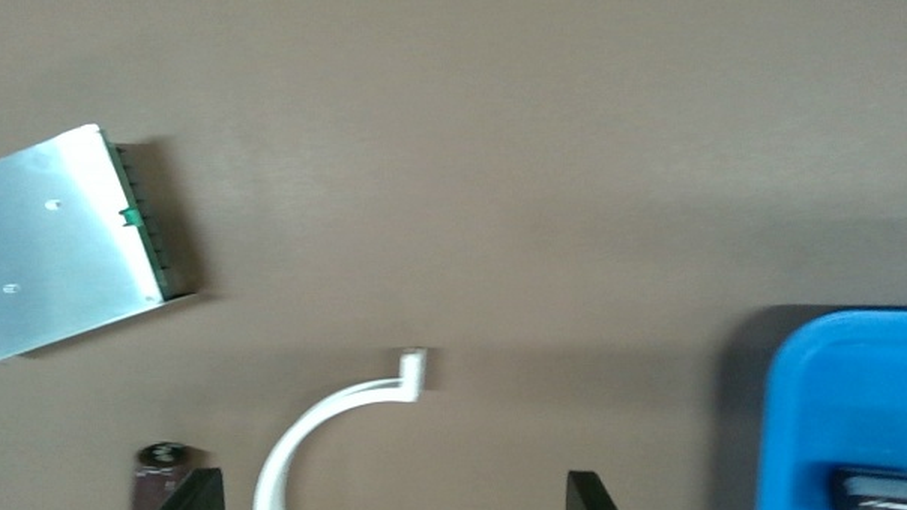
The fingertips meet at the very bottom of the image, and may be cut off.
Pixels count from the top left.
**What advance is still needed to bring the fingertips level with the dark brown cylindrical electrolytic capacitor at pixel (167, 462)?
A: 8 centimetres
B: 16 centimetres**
B: 16 centimetres

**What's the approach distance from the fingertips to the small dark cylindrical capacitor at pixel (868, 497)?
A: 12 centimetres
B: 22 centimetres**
A: 12 centimetres

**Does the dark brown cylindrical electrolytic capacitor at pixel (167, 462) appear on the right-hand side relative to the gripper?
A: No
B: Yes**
A: No

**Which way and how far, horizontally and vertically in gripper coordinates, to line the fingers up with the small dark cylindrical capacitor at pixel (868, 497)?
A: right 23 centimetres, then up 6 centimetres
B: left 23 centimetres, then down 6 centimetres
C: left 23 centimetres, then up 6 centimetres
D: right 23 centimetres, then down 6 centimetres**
D: right 23 centimetres, then down 6 centimetres

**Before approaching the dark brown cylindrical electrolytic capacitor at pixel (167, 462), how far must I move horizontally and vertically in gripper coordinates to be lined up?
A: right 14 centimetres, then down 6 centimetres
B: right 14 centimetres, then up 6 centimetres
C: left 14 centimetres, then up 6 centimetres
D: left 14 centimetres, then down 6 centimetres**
D: left 14 centimetres, then down 6 centimetres

